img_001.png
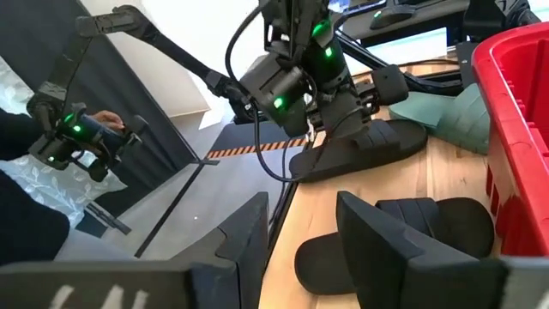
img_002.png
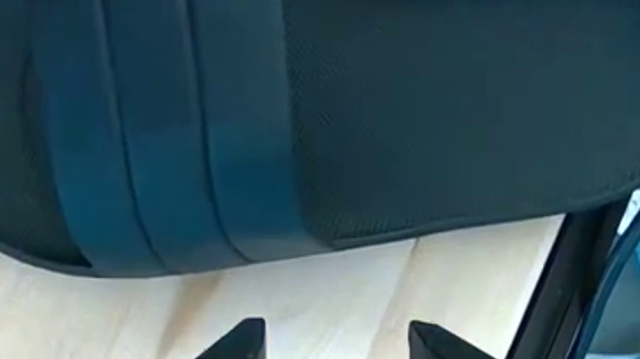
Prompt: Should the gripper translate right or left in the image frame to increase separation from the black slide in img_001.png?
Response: left

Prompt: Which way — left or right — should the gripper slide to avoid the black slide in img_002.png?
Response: right

